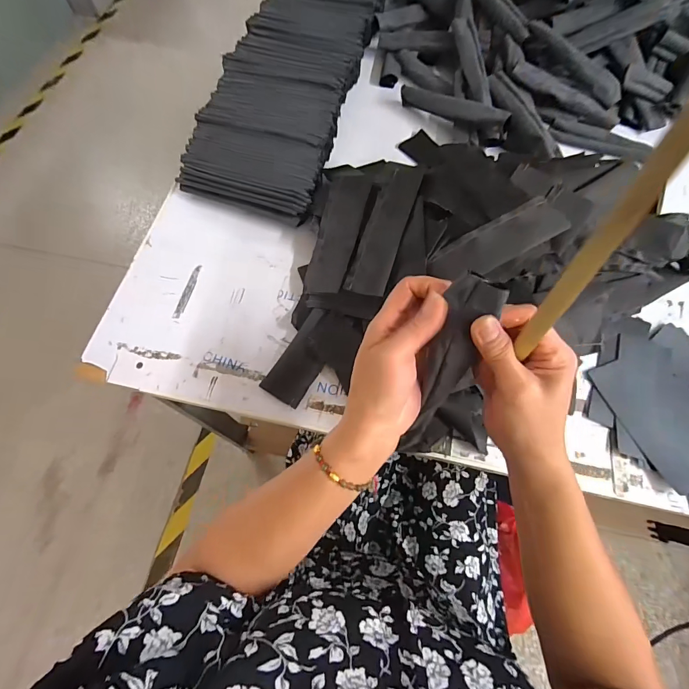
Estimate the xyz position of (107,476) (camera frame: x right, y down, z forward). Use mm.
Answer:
(-723, 402, 1137)

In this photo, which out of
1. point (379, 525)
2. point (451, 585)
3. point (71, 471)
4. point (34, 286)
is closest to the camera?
point (451, 585)

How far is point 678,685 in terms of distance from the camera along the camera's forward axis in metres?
0.95

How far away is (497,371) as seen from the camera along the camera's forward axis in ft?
0.89

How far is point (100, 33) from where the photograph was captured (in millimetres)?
2021

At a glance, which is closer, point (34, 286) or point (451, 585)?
point (451, 585)

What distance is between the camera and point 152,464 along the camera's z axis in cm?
117.2

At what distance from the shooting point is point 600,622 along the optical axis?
0.981 feet

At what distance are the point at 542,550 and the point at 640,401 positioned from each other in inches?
9.14

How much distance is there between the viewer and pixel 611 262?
1.431 ft

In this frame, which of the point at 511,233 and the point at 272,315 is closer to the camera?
the point at 511,233

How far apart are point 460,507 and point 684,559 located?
3.350ft

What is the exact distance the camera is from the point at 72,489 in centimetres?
115.3

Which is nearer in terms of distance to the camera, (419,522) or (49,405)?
(419,522)

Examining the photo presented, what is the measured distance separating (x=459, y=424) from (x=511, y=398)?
0.14 meters

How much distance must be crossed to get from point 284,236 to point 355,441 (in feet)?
1.10

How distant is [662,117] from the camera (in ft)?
1.95

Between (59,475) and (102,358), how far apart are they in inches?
39.10

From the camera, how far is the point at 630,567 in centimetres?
103.0

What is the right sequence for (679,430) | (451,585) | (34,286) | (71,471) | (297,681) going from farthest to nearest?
(34,286), (71,471), (451,585), (679,430), (297,681)

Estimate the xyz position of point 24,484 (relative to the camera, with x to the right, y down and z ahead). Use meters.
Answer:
(-0.971, 0.424, 1.131)

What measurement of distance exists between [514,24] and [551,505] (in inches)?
28.57

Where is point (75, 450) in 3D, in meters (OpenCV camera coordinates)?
(-0.843, 0.333, 1.171)
